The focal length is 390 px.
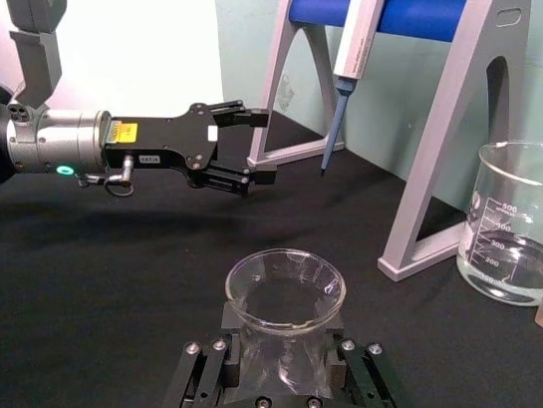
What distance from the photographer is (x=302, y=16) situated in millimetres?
478

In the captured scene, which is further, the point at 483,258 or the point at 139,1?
the point at 139,1

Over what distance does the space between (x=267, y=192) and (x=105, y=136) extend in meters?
0.235

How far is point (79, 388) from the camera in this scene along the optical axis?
277 millimetres

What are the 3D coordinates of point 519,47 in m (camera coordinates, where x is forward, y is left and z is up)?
(0.310, -0.198, 0.125)

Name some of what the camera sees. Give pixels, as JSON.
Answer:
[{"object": "glass beaker", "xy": [522, 226]}]

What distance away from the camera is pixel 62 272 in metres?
0.385

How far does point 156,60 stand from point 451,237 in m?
0.848

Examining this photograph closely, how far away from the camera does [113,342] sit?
1.020 feet

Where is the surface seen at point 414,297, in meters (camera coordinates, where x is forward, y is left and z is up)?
(0.351, -0.126, -0.082)

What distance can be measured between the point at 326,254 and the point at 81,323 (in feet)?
0.769

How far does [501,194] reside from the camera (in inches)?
12.08

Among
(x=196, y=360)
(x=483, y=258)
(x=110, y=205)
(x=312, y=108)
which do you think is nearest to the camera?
(x=196, y=360)

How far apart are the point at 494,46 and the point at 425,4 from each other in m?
0.071

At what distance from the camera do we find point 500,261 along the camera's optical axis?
33.0 centimetres

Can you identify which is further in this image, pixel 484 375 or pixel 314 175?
pixel 314 175

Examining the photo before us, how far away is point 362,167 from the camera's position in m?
0.586

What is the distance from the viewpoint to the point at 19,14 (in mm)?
236
